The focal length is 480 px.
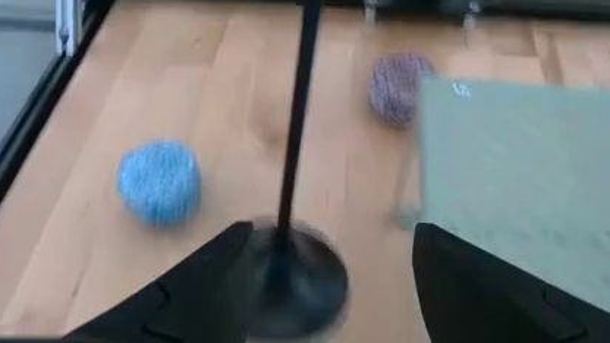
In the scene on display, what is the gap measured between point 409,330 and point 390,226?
81 mm

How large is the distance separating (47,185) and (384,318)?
0.967 ft

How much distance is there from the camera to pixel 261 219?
1.236ft

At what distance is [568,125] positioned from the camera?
0.841ft

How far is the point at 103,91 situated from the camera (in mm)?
458

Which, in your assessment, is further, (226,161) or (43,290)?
(226,161)

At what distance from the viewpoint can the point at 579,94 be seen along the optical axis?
0.270m

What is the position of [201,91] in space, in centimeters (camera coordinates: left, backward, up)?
(10.1, -45.8, 7.8)

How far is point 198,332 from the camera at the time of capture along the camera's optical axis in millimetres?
65

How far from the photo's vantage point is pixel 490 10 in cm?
51.9

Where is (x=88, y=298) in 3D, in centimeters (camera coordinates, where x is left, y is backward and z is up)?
(15.6, -33.9, -9.1)

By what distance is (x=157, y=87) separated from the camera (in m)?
0.462

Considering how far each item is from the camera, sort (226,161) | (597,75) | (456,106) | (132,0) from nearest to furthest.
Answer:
(456,106) → (226,161) → (597,75) → (132,0)

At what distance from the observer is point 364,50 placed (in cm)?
49.2

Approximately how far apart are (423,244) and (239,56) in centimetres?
41.9

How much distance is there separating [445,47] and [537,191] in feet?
0.977

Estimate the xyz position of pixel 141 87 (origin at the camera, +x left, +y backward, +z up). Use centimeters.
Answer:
(16.1, -46.2, 8.3)

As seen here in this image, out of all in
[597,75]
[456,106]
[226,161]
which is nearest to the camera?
[456,106]

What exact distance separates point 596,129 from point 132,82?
394 millimetres

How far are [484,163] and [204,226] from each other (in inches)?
8.66

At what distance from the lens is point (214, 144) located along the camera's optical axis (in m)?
0.421

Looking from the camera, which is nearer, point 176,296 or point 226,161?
point 176,296

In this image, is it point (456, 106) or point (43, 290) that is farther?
point (43, 290)
